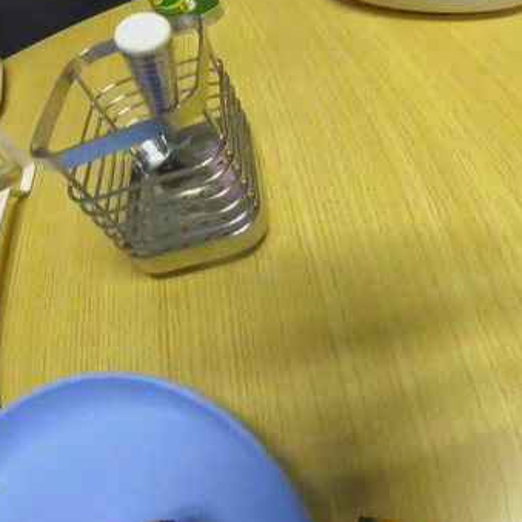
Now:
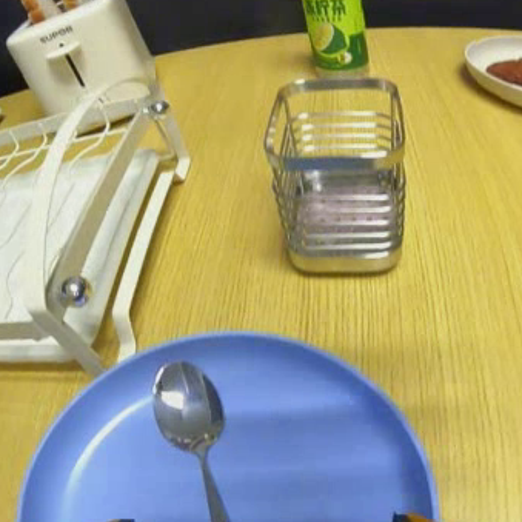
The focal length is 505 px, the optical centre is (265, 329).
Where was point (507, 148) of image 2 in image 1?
[385, 59]
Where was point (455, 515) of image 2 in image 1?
out of view
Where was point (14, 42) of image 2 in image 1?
out of view
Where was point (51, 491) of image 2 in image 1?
out of view
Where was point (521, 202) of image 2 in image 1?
[412, 119]
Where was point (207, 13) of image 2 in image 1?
out of view
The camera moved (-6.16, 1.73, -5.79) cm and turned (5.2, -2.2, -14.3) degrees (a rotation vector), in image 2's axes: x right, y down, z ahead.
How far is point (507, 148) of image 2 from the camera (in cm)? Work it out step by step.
Same point in image 1: (385, 59)
Lens distortion: too large to triangulate
Estimated depth: about 35.2 cm
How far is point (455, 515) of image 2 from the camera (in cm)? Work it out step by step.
Same point in image 1: out of view, so can't triangulate
Estimated depth: about 20.3 cm
